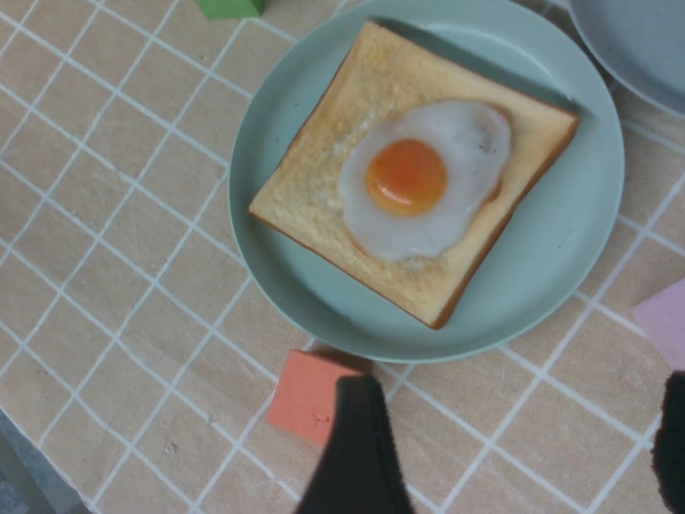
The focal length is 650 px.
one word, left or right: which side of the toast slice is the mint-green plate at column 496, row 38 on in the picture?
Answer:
right
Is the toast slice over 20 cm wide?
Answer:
no
